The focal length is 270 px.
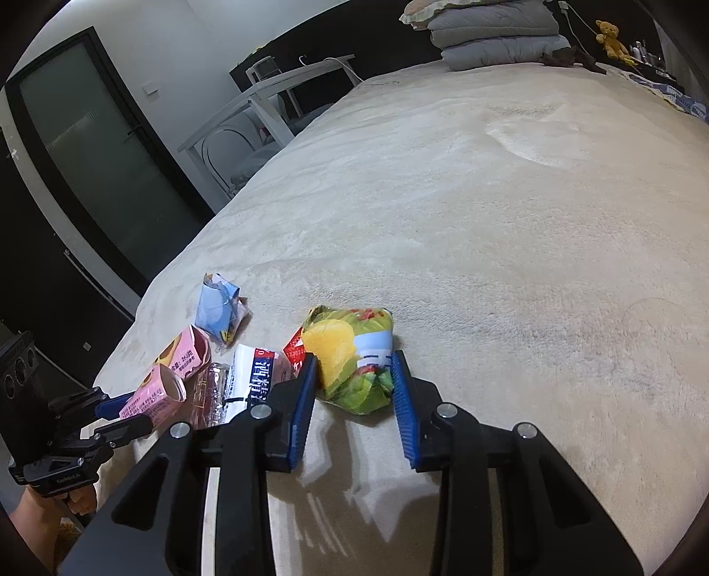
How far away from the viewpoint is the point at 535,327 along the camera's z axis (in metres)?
0.109

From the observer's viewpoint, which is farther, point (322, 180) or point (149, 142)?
point (149, 142)

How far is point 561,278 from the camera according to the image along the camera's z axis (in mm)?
114

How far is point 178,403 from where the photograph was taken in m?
0.158

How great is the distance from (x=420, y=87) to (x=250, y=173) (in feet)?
2.800

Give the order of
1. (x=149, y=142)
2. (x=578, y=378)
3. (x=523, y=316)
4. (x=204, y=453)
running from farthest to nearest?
(x=149, y=142), (x=523, y=316), (x=578, y=378), (x=204, y=453)

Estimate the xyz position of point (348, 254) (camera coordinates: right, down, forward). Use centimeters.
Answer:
(-0.2, -2.9, 19.9)

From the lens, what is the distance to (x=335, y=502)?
0.102m

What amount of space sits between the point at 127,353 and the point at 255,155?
1.188 metres

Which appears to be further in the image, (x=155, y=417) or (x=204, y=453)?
(x=155, y=417)

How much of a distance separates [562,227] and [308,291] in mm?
180

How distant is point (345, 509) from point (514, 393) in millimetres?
94

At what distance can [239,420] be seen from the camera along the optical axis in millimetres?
72

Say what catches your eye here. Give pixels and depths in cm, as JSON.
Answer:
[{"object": "crumpled green-and-yellow chip bag", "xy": [355, 354], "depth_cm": 11.2}]

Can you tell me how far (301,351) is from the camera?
136 mm

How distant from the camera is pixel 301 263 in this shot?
21.5 cm

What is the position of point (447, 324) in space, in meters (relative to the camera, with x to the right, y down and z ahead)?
(0.050, 0.016, 0.134)

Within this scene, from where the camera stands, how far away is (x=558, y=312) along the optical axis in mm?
106
